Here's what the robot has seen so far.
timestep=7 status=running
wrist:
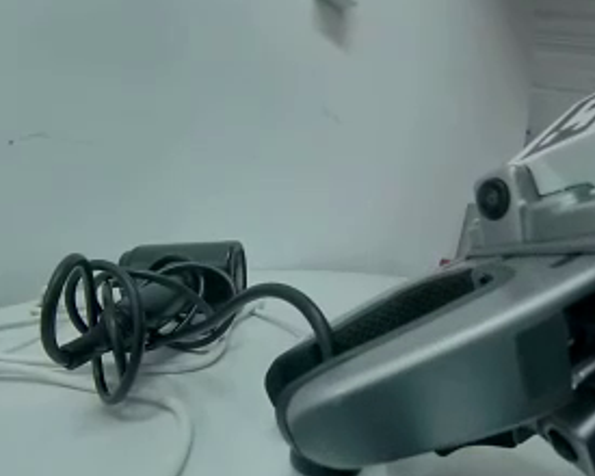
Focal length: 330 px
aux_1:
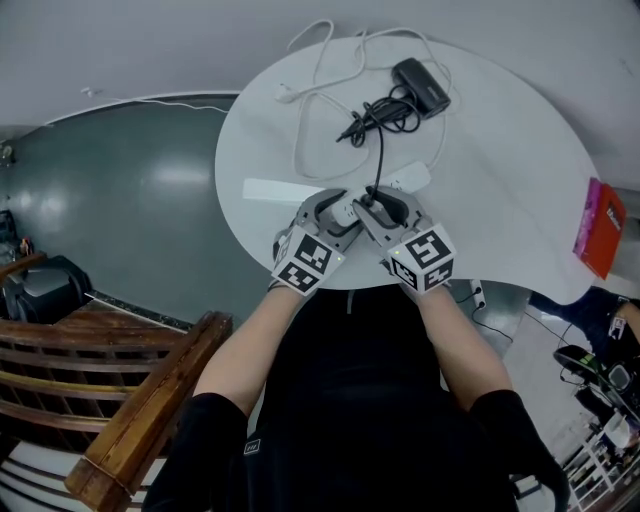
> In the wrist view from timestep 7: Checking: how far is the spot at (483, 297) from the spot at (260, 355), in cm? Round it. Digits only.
21
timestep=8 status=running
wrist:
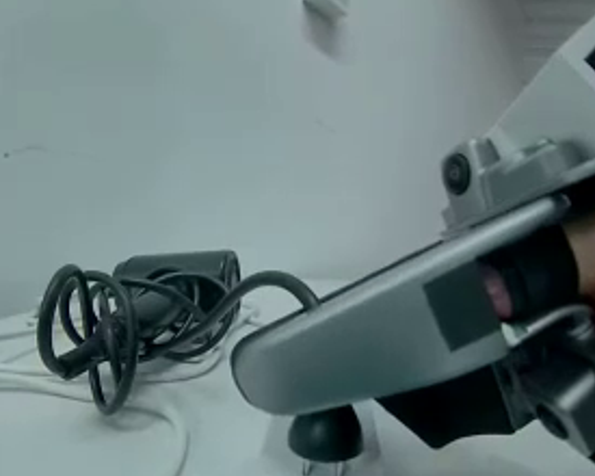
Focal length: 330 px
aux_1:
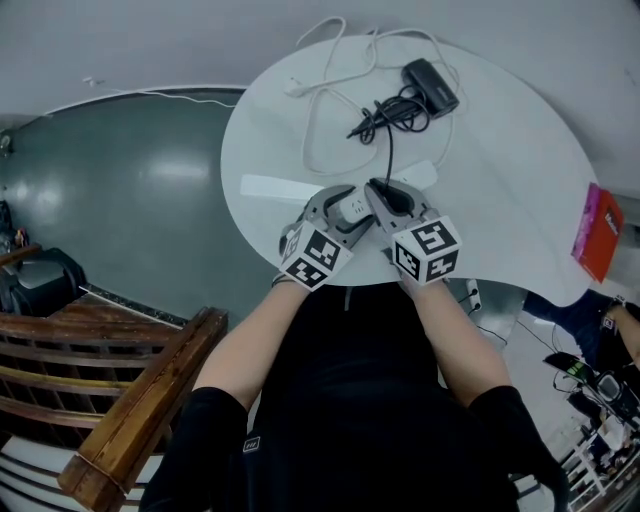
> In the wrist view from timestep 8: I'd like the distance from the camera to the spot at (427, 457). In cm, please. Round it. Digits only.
15
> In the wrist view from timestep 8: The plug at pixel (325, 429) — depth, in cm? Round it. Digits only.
10
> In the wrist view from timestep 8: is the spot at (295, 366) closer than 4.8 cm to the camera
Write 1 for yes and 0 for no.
0
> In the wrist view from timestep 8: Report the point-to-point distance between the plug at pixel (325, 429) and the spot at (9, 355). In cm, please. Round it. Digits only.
27
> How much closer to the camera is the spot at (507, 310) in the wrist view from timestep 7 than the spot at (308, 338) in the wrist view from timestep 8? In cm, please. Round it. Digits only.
3
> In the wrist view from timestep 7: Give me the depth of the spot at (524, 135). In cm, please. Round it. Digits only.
201
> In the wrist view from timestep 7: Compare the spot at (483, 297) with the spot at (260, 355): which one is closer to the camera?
spot at (483, 297)
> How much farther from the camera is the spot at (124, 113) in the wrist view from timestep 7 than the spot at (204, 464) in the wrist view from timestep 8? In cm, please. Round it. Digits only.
28
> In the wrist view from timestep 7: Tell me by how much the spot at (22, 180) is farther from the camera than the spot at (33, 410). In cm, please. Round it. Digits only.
18
